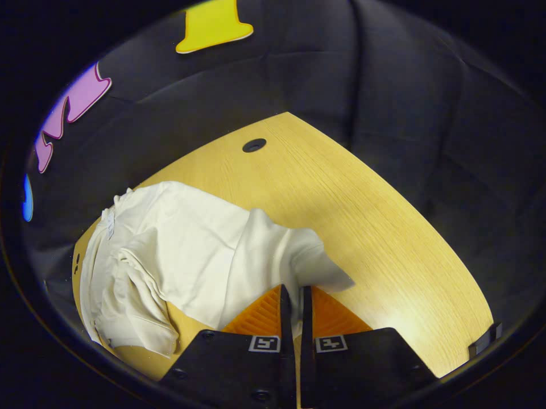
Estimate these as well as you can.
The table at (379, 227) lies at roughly 0.181 m from the camera.
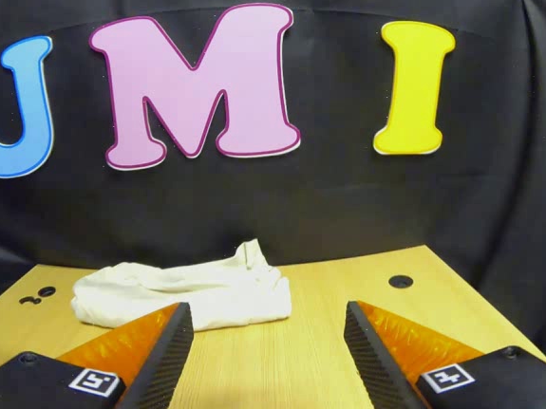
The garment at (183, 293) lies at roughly 0.589 m from the camera.
